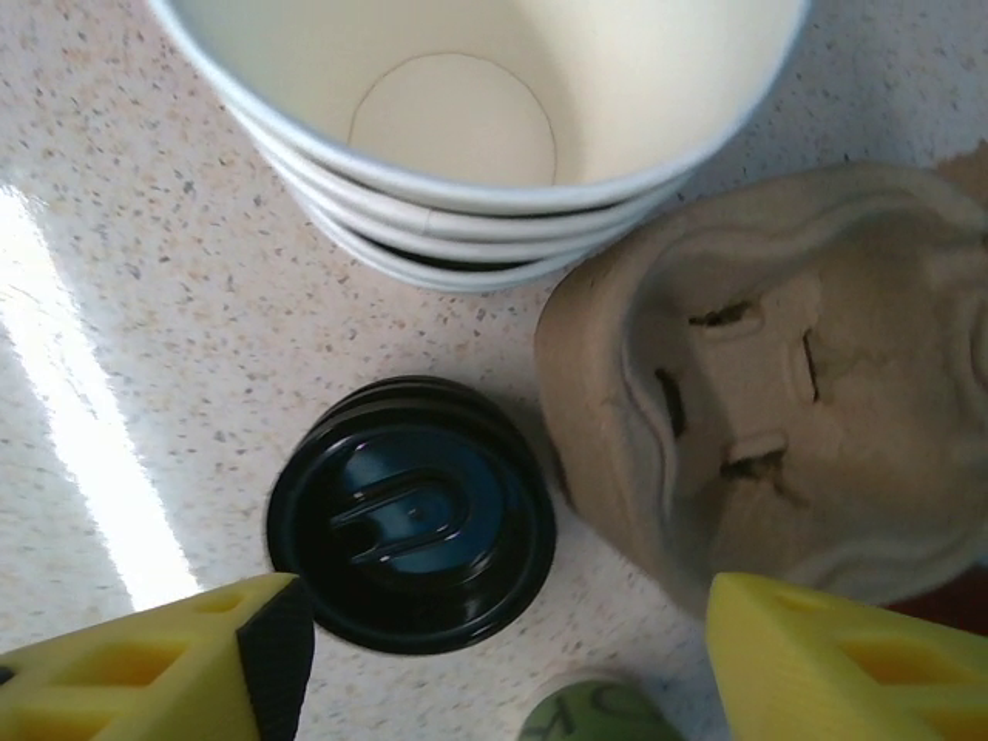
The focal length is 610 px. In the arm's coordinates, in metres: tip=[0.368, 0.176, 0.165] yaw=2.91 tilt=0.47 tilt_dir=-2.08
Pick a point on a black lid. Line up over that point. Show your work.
Black lid: pixel (409, 513)
Spot straight below the gripper: (459, 480)
Offset right in the image ≈ -0.016 m
Offset up in the image ≈ -0.012 m
Image right, in the arm's axes = (cos(yaw), sin(yaw)) = (cos(2.91), sin(2.91)) = (-0.973, 0.230)
Image up, in the arm's axes = (-sin(yaw), cos(yaw)) = (-0.230, -0.973)
Move = offset right * image right + offset up * image up = -0.016 * (-0.973, 0.230) + (-0.012) * (-0.230, -0.973) = (0.018, 0.008) m
Goal = tip + move = (0.368, 0.176) + (0.018, 0.008) = (0.386, 0.184) m
Length of the move = sqrt(0.018^2 + 0.008^2) = 0.01970 m
Lined up to begin with (within 0.02 m)? 0.01970 < 0.02, so yes
